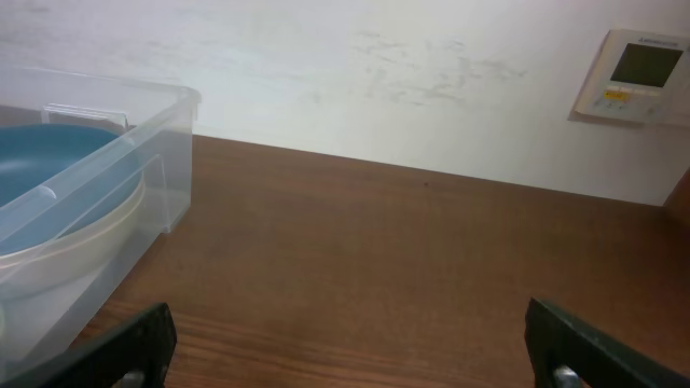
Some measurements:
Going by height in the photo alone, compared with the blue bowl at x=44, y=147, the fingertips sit lower.
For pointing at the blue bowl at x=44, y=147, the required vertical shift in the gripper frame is down.
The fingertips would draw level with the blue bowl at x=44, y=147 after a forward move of 11.2 in.
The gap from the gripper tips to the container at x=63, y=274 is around 9.9 in.
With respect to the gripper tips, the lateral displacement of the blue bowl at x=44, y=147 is 12.7 in to the left.
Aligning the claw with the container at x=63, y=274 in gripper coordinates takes 7.9 in to the left and 3.3 in down.
